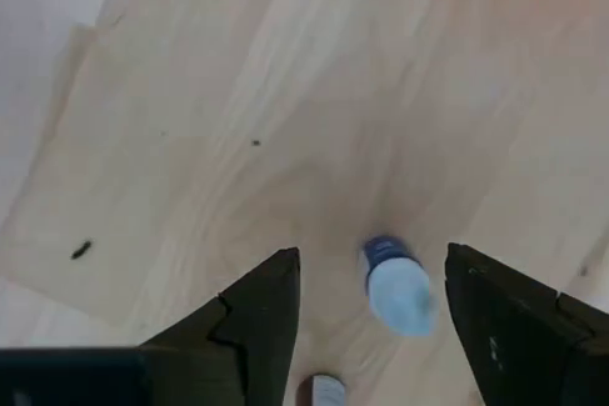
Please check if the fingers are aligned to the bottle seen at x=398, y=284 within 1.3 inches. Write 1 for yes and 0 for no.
1
